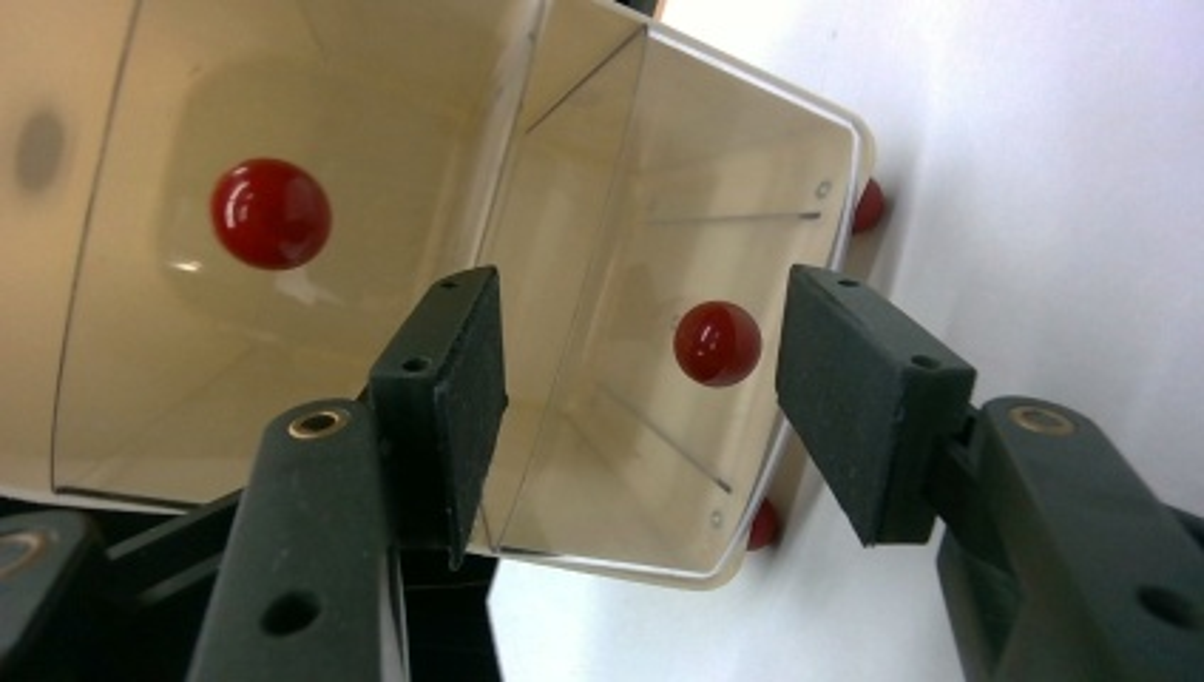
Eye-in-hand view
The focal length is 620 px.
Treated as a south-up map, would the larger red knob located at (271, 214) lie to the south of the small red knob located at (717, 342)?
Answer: yes
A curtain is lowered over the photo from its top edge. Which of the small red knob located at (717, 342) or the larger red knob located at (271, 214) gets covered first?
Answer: the larger red knob
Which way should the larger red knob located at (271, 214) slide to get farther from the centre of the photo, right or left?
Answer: left
